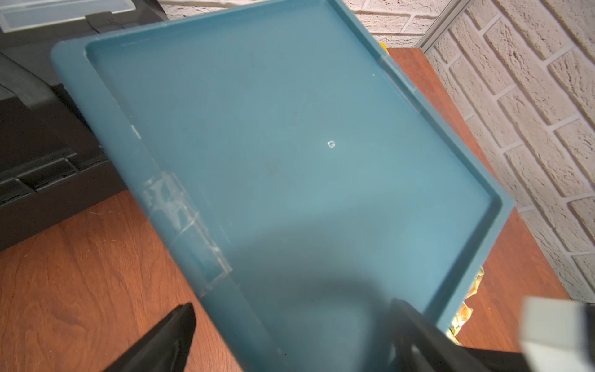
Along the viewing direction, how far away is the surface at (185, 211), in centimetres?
8.6 centimetres
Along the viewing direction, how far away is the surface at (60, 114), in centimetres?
15.4 centimetres
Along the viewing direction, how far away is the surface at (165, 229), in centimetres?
7.9 centimetres
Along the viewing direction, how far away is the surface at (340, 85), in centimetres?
14.7 centimetres
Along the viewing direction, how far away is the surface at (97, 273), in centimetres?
25.0 centimetres
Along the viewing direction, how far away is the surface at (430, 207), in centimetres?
13.0 centimetres
